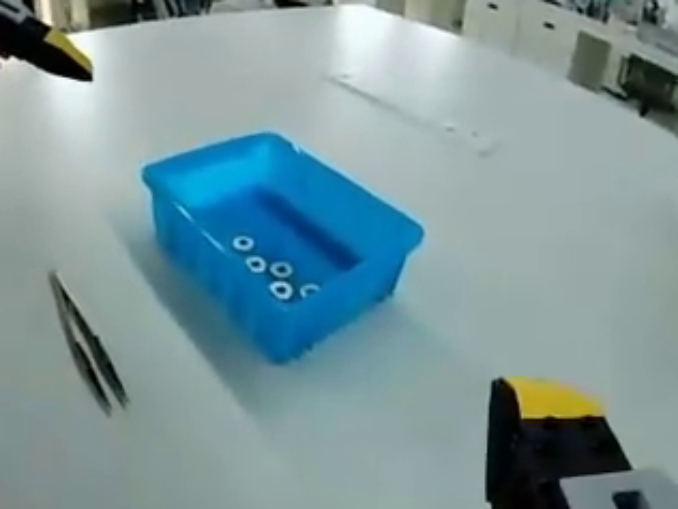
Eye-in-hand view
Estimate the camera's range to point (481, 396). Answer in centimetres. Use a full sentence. The distance between the lens and point (481, 396) is 26 cm.
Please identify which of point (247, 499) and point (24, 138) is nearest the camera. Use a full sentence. Between point (247, 499) and point (24, 138), the one more in the foreground is point (247, 499).
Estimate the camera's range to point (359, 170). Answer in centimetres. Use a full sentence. Point (359, 170) appears at a camera distance of 45 cm.
